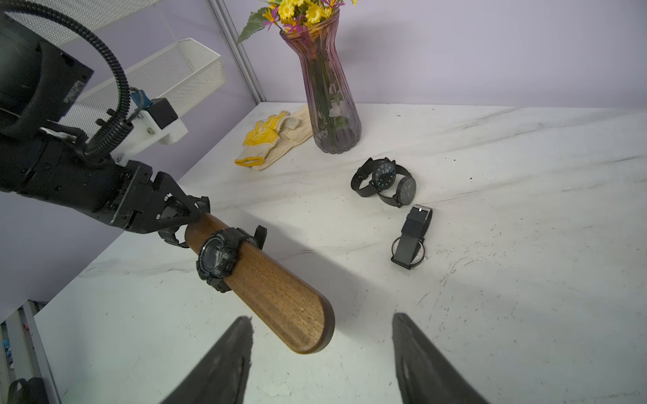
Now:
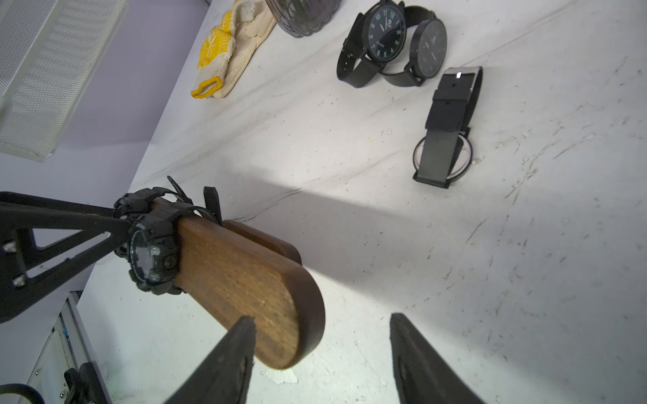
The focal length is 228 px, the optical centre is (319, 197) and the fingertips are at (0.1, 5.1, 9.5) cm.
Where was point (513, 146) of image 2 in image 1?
[445, 254]
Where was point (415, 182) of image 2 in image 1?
[391, 262]
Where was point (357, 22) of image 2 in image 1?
[368, 162]
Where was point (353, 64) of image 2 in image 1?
[361, 182]
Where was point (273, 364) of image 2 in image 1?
[299, 348]
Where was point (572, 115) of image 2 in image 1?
[473, 245]
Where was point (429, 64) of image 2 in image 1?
[405, 198]
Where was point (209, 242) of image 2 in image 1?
[269, 264]
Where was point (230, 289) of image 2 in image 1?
[278, 297]
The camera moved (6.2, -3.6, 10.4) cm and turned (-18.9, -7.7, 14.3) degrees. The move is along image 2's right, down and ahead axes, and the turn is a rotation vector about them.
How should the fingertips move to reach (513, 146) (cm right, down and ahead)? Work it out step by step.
Match in image 1: (445, 254)
Lens distortion: small
Corrected for the turn = (445, 254) rotated by (18.9, 7.7, -14.3) degrees = (489, 140)
Parallax in x = 489 − 513 = -24 px
Pixels from centre = 489 − 319 = 170 px
Depth = (focal length × move right − pixels from centre × move ahead) / parallax = (228 × 6.2 − 170 × 10.4) / (-24) = (1413.6 − 1768) / (-24) = -354.4 / (-24) = 14.8 cm
Right of the camera ≈ 12.6 cm
Down from the camera ≈ -3.1 cm
Offset = (right, down, depth) − fingertips = (12.6, -3.1, 14.8) − (0.1, 5.1, 9.5) = (12.5, -8.2, 5.3) cm
Between the fingers? no
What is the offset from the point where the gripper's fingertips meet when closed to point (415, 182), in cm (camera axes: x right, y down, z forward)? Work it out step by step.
Match in image 1: (391, 262)
Lens distortion: small, but non-square pixels can throw off triangulation
Depth ≈ 18.5 cm
Right of the camera = (x − centre x) × depth / focal length = (415 − 319) × 18.5 / 228 = 7.8 cm
Down from the camera = (y − centre y) × depth / focal length = (182 − 197) × 18.5 / 228 = -1.2 cm
Offset = (right, down, depth) − fingertips = (7.8, -1.2, 18.5) − (0.1, 5.1, 9.5) = (7.7, -6.3, 9.0) cm
Between the fingers? no
